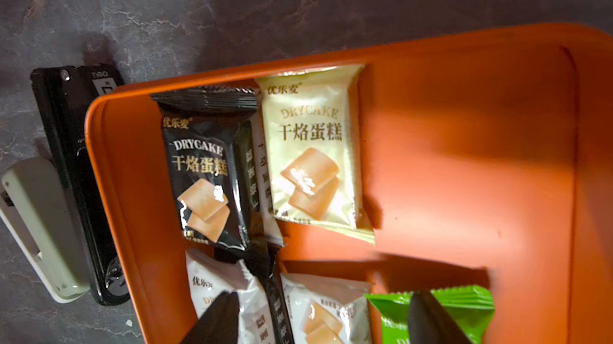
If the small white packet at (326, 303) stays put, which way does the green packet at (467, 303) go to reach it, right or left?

Left

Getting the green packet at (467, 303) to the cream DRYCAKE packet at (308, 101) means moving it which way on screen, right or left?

Left

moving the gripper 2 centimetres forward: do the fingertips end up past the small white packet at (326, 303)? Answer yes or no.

No

